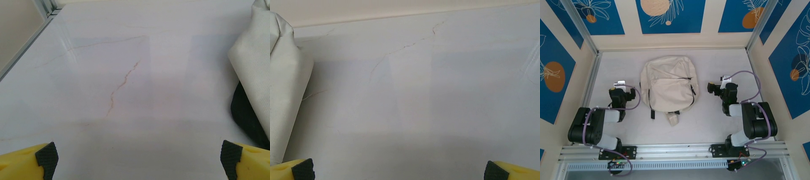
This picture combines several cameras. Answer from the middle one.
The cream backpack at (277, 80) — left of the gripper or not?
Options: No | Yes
Yes
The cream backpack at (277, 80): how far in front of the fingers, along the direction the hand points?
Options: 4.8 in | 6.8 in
4.8 in
